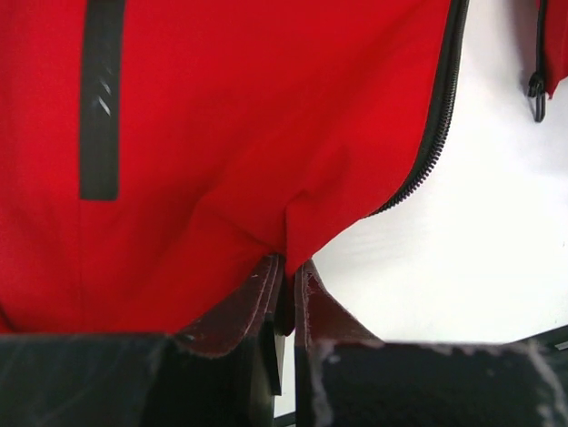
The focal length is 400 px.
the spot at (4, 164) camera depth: 0.16 m
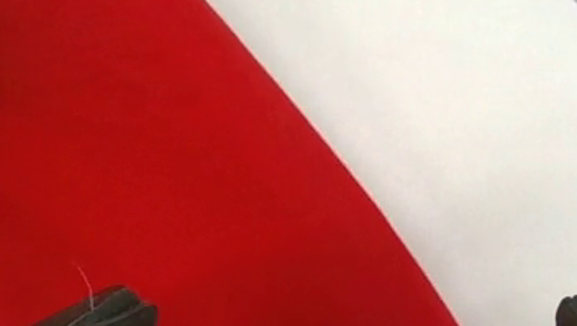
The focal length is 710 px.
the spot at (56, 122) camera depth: 0.20 m
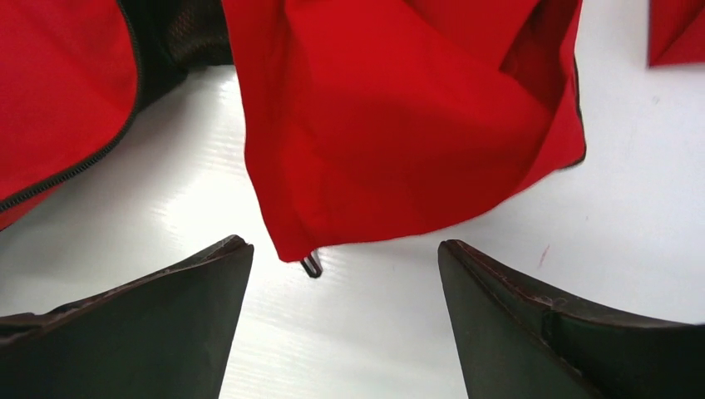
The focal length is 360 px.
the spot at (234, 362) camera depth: 0.25 m
